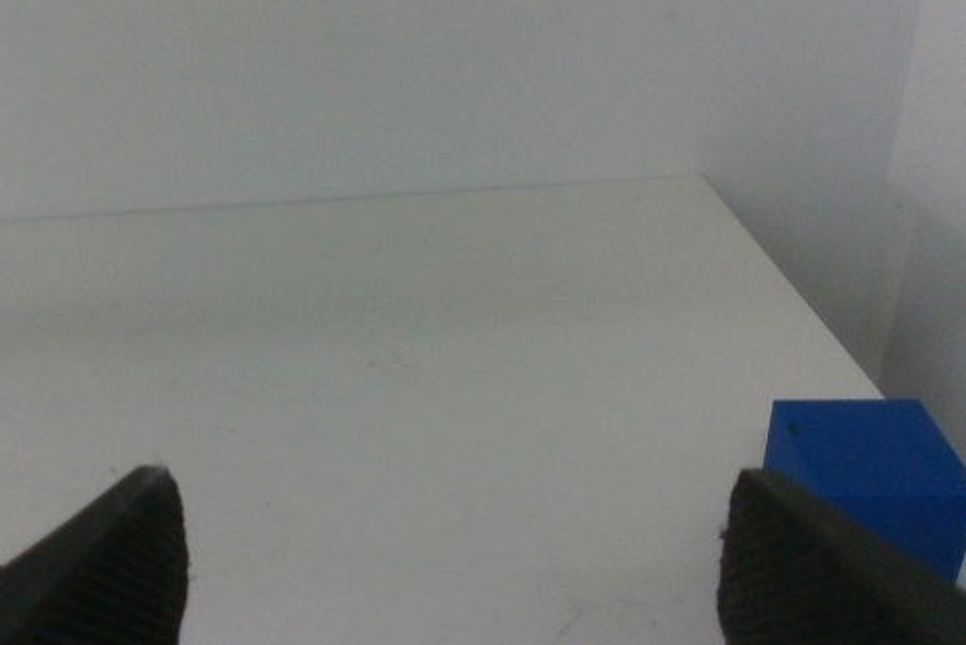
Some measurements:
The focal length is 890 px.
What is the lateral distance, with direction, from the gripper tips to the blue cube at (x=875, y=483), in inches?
5 inches to the right
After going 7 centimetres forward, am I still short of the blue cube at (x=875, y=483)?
Yes
